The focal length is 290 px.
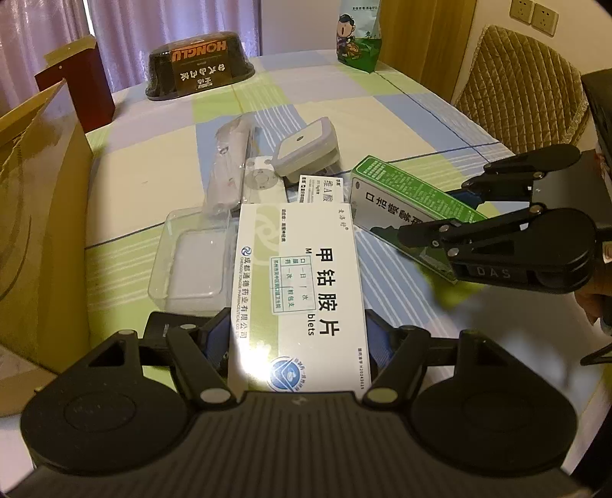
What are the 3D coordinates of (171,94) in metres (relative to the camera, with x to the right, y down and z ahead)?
(-0.221, -0.259, 0.409)

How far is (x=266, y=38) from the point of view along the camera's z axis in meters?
1.09

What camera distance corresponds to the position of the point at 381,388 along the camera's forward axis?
0.06 m

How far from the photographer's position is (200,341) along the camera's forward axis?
0.10 metres

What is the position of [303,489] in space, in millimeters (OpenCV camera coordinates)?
(1, 41, 35)

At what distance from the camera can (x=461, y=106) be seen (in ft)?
2.52

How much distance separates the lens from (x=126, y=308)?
0.19 meters

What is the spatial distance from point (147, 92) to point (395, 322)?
536 millimetres

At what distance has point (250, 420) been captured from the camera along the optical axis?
0.173 feet

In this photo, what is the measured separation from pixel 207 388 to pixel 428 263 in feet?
0.65

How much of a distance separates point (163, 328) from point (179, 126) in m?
0.30

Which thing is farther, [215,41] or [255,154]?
[215,41]

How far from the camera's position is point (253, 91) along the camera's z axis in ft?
1.38

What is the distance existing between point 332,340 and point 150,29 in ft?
4.93

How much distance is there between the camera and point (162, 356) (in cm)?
8.7

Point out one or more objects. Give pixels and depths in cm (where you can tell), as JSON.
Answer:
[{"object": "green box", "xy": [406, 199], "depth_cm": 19.4}, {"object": "clear plastic tray", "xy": [195, 261]}, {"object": "clear tube package", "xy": [230, 169]}, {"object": "white medicine box", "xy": [298, 287], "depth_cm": 14.7}, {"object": "chair", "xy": [524, 88]}]

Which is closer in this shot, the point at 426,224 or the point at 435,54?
the point at 426,224

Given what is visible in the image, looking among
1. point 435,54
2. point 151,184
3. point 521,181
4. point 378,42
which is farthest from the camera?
point 435,54
